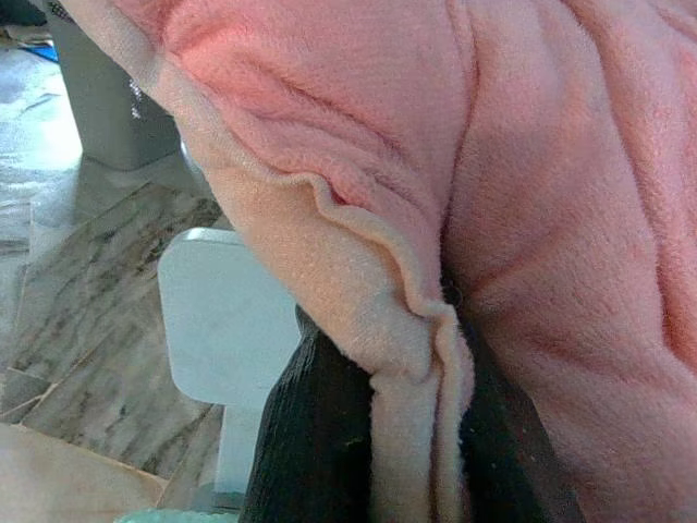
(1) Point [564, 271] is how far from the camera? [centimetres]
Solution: 7.5
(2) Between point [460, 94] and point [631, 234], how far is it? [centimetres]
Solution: 3.8
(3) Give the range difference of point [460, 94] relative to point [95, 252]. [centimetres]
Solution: -114.4
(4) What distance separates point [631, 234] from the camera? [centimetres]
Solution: 7.3
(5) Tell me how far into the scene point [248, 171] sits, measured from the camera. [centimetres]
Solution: 6.9
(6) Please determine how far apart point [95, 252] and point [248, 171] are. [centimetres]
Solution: 134.5
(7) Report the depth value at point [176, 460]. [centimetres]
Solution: 85.6
